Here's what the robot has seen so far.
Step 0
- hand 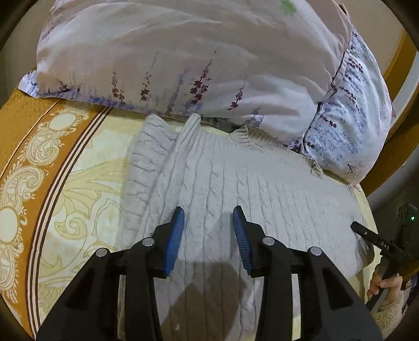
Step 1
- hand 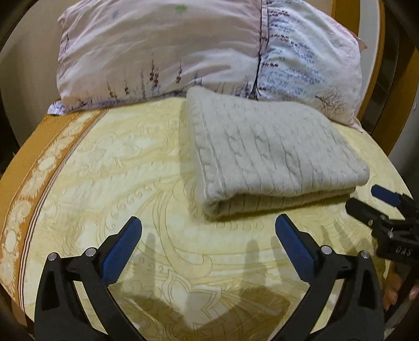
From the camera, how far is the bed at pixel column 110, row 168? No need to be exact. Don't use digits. Seven inches.
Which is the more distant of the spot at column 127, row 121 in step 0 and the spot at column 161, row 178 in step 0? The spot at column 127, row 121 in step 0.
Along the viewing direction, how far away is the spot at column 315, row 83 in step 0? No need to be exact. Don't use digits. Eight inches.
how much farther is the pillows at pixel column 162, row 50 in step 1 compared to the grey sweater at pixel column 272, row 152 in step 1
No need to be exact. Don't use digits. Three inches.
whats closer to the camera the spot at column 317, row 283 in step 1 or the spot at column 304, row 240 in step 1 The spot at column 317, row 283 in step 1.
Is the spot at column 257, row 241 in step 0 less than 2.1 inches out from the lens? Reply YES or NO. NO.
